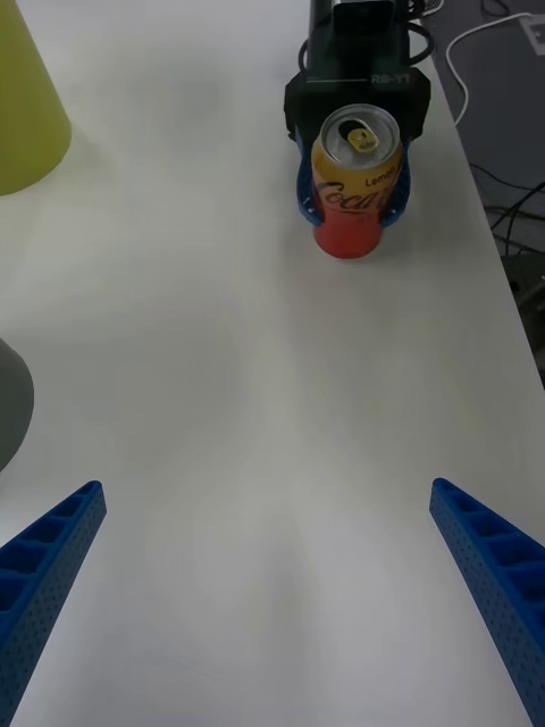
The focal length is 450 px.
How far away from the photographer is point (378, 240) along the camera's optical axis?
1.248ft

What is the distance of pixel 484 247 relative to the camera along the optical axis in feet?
1.29

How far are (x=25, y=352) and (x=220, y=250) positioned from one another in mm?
200

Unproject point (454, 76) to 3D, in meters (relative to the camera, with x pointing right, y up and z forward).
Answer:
(0.715, 1.125, 1.719)

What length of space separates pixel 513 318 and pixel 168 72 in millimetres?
472

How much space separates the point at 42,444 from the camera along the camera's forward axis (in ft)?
1.20

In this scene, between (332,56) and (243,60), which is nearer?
(332,56)

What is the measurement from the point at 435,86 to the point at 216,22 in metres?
0.28

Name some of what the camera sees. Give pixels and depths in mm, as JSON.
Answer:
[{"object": "can", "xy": [357, 187], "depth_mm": 296}]

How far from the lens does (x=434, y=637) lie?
290 mm

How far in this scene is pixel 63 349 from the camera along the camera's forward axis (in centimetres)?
39.8

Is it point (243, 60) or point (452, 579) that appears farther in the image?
point (243, 60)

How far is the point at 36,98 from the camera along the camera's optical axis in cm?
42.1

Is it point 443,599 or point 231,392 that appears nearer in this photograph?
point 443,599

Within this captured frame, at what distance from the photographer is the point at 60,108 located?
46.8cm

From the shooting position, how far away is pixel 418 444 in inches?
13.24

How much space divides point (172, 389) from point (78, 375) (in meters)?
0.09

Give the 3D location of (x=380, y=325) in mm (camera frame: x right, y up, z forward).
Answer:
(92, 34, 373)
